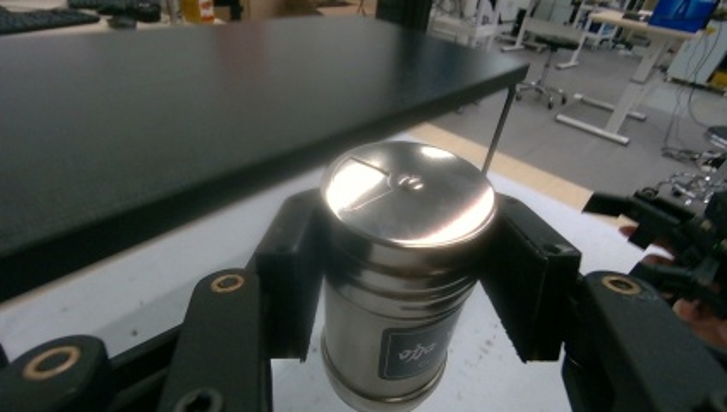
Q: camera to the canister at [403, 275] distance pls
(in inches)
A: 2.6 inches
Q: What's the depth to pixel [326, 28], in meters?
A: 0.328 meters
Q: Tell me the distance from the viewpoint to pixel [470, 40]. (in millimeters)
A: 2458 millimeters
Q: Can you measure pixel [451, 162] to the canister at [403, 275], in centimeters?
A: 3.2 centimeters
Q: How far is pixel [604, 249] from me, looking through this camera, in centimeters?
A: 47.3 centimeters
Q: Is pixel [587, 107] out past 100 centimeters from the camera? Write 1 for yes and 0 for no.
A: 1
